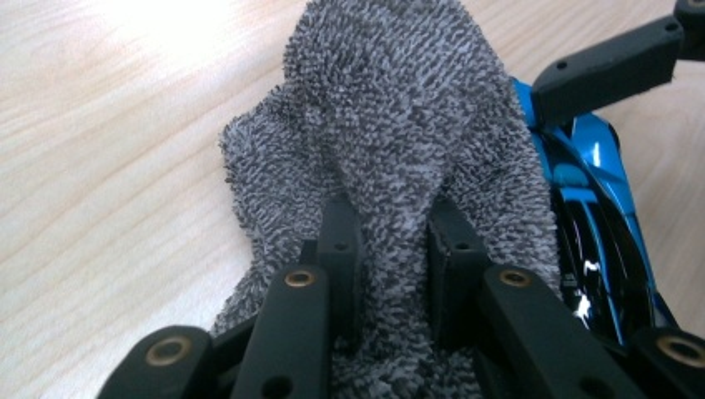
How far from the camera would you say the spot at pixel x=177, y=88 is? Around 13.9 cm.
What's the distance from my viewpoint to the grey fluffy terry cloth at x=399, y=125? Close to 7.7 cm.
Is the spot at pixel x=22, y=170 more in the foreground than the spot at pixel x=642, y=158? yes
